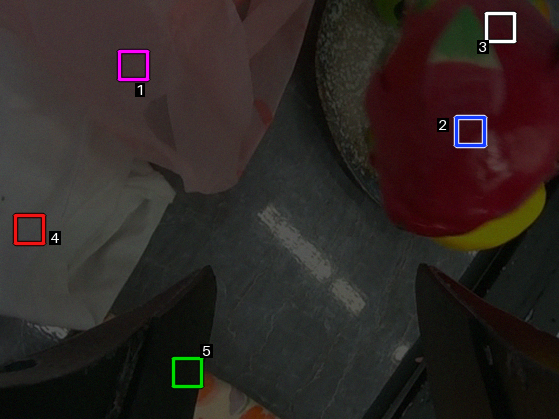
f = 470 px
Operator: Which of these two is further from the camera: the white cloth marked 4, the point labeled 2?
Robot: white cloth marked 4
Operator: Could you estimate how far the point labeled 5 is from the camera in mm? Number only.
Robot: 121
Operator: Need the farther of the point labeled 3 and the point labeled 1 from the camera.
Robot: point labeled 1
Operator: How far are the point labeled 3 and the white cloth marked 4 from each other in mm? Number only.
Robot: 251
